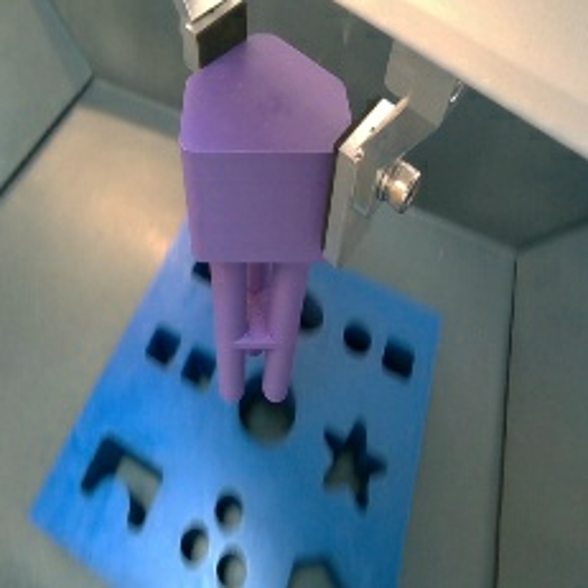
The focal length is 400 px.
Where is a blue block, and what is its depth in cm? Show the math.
Position in the image: (176, 497)
Edge pixels: (93, 393), (414, 473)
Size in pixels = √((414 − 93)² + (473 − 393)²) = 331 px
Physical size ≈ 23.3 cm
Depth = focal length × physical size / size in pixels = 400 × 23.3 / 331 = 28.2 cm
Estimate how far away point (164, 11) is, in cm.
43.3
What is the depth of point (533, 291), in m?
0.367
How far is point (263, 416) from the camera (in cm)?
33.0
